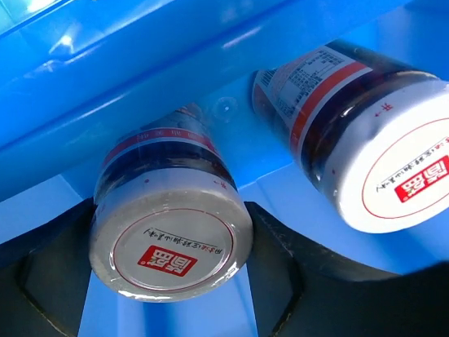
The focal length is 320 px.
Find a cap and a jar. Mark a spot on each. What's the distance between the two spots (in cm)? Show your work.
Cap: at (170, 237), depth ≈ 11.1 cm
Jar: at (361, 119), depth ≈ 11.0 cm
Gap in the image plane ≈ 7.8 cm
Depth gap = 11.1 - 11.0 = 0.1 cm
Total distance = sqrt(gap in the image plane^2 + depth gap^2) = sqrt(7.8^2 + 0.1^2) = 7.8 cm
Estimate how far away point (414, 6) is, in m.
0.16
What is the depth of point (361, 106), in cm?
11.2
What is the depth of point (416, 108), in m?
0.10
